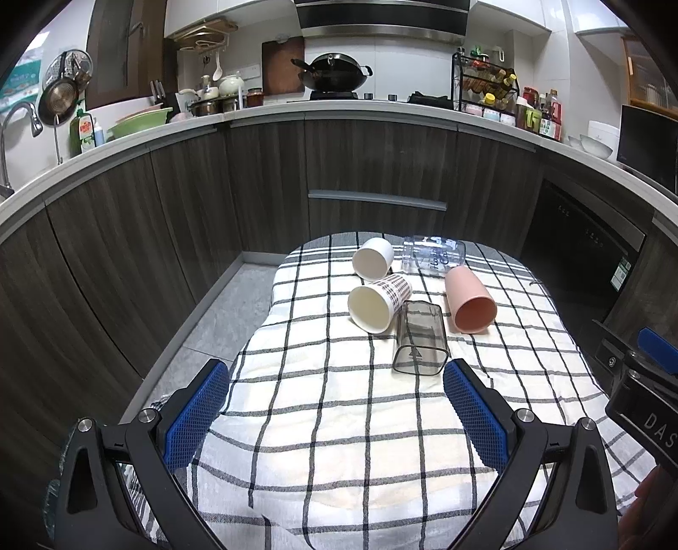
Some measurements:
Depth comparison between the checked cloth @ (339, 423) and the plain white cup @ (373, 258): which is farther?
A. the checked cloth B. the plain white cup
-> B. the plain white cup
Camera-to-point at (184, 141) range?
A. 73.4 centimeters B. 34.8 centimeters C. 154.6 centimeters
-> A. 73.4 centimeters
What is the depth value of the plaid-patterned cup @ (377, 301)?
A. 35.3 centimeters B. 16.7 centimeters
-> A. 35.3 centimeters
